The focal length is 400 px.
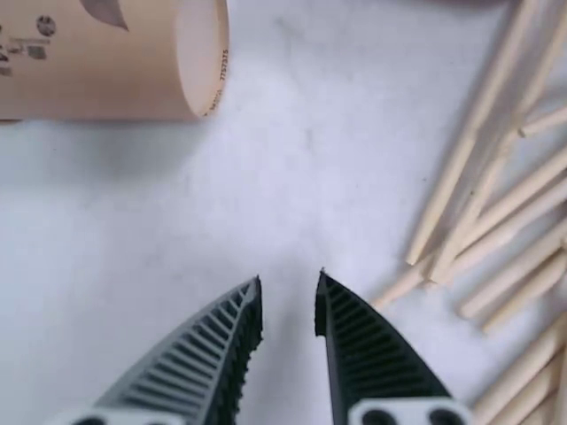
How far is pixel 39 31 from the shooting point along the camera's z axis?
111 mm

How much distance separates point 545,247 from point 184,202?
0.133m

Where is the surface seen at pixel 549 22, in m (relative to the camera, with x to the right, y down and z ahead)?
(0.096, -0.068, 0.143)

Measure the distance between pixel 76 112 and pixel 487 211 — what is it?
14.5 cm

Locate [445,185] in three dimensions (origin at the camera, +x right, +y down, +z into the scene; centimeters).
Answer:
(5.7, -1.0, 14.1)

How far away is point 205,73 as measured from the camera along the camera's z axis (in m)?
0.144

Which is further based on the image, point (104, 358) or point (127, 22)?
point (104, 358)

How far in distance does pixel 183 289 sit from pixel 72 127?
0.095 meters

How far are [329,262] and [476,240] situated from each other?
0.051 m

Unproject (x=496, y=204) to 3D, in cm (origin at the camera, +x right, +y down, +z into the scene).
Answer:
(7.2, -0.3, 13.7)

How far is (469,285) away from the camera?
0.139 meters

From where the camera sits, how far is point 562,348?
13.0 cm

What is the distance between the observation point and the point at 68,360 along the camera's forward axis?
0.554ft

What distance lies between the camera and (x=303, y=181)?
158 millimetres

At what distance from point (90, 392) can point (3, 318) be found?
0.183 ft

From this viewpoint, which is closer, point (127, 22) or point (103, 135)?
point (127, 22)

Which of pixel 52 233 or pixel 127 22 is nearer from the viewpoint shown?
pixel 127 22

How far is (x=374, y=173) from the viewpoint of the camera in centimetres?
15.1

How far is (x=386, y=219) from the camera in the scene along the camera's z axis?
14.8 centimetres

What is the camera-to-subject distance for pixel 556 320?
0.132 m

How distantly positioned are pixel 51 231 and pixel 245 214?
91mm
